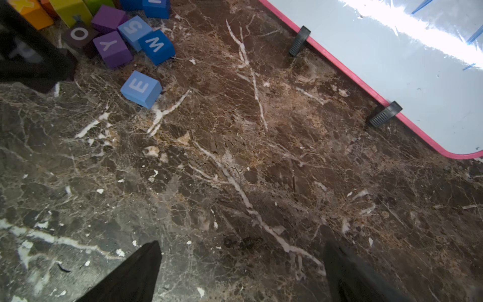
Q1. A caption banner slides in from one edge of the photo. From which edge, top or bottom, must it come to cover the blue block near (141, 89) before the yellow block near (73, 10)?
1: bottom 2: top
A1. 1

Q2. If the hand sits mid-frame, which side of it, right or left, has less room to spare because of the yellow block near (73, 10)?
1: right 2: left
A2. 2

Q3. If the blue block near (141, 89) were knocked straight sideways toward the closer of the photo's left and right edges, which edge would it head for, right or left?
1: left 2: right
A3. 1

